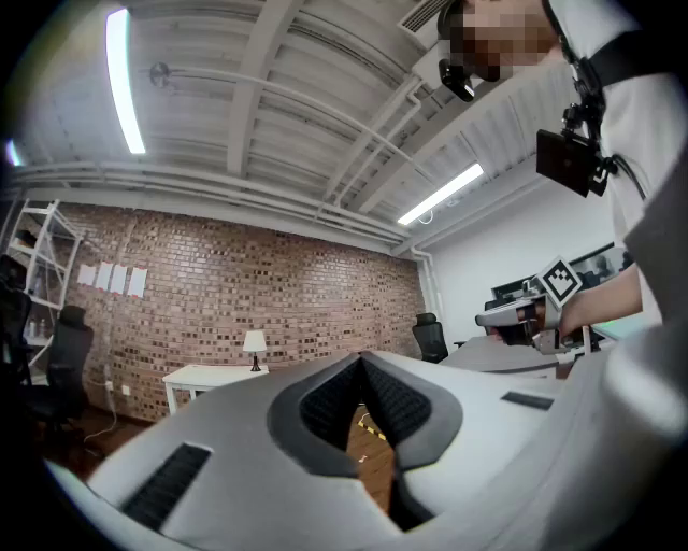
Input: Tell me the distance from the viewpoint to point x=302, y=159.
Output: 158.7cm
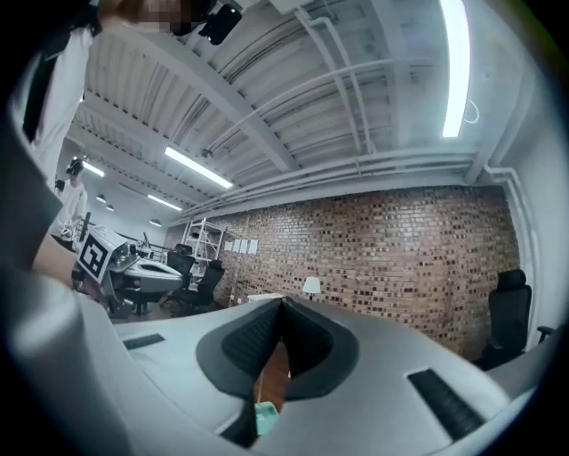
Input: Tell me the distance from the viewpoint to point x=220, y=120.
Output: 146.5cm
